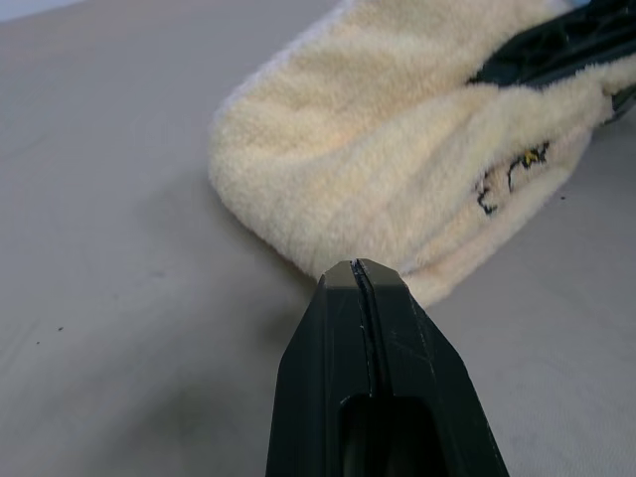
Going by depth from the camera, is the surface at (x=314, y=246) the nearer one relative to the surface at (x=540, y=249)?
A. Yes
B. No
A. Yes
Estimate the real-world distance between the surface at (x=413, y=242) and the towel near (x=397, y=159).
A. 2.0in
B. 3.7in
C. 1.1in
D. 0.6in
C. 1.1in
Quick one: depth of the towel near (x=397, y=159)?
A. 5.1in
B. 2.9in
A. 5.1in
